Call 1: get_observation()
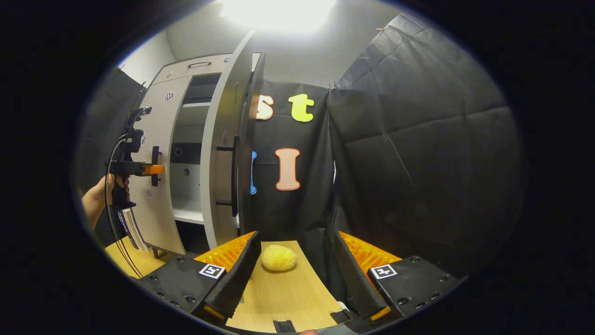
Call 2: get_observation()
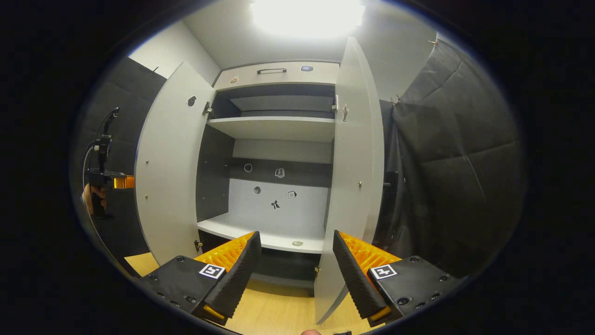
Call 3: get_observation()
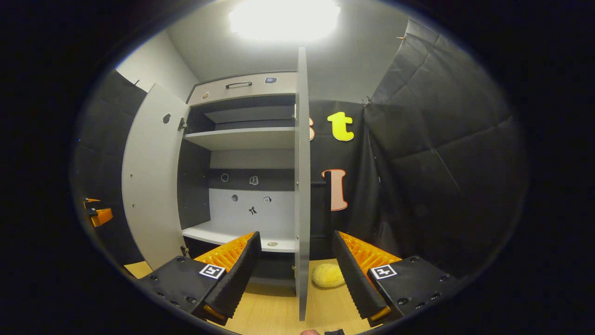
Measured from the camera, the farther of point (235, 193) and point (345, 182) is point (345, 182).
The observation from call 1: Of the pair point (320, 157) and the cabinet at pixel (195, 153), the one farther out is point (320, 157).
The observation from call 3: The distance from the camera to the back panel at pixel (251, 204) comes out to 229 mm.
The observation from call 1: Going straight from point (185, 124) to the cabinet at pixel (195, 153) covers 65 mm.
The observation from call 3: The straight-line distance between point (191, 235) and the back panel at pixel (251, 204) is 114 mm.
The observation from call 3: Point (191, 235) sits 132 mm from the camera.
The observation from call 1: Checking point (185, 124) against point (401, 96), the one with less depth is point (401, 96).
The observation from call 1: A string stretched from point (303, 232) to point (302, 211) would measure 72 mm.
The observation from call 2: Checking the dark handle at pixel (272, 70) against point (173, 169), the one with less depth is point (173, 169).
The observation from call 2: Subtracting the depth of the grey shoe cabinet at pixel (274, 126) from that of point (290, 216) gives 63 mm.
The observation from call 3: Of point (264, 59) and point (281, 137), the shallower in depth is point (281, 137).
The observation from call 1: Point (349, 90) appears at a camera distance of 236 mm.
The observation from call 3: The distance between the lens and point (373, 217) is 310 mm.
